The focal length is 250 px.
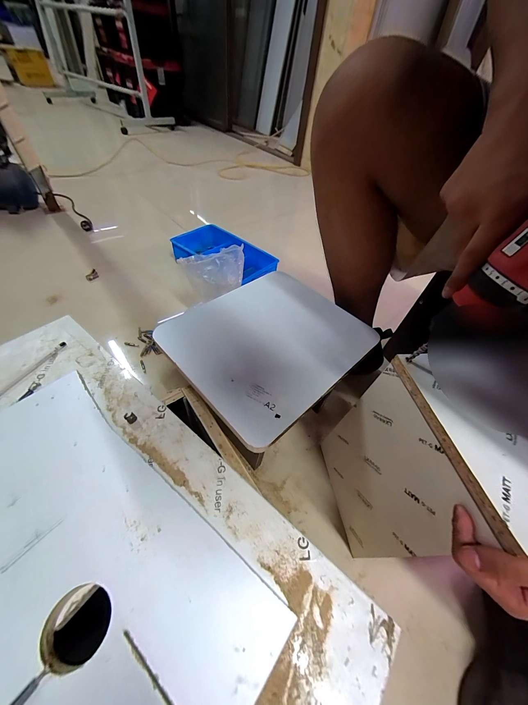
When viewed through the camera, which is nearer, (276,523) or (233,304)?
(276,523)

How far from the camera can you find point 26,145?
90.5 centimetres

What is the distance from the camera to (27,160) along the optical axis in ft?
3.130

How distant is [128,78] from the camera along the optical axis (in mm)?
1722

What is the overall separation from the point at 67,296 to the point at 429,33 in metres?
2.476

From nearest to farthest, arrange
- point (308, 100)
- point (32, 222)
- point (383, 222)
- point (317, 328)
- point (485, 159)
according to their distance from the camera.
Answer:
point (485, 159)
point (383, 222)
point (317, 328)
point (32, 222)
point (308, 100)

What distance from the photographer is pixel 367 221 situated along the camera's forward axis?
35.8 cm

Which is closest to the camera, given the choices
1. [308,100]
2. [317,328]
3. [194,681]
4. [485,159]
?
[194,681]

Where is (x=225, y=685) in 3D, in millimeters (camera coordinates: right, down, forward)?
(-29, 255, 192)

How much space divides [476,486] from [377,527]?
193mm

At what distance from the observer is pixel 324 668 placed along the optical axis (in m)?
0.215

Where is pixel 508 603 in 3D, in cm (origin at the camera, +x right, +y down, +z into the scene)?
(20.0, 20.5, 20.5)

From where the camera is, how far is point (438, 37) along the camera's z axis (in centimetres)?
152.7

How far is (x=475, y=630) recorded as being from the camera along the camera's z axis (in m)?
0.369

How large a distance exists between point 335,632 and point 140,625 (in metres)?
0.171

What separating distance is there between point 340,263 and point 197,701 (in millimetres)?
510

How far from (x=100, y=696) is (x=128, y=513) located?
11.5cm

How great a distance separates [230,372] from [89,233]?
0.983 metres

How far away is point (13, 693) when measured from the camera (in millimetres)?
179

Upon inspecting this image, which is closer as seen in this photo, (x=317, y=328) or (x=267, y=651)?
(x=267, y=651)

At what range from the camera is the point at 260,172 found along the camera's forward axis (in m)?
1.613

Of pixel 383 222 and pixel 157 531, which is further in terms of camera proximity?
pixel 383 222

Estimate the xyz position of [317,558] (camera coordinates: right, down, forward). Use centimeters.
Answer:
(5.6, 21.5, 26.1)
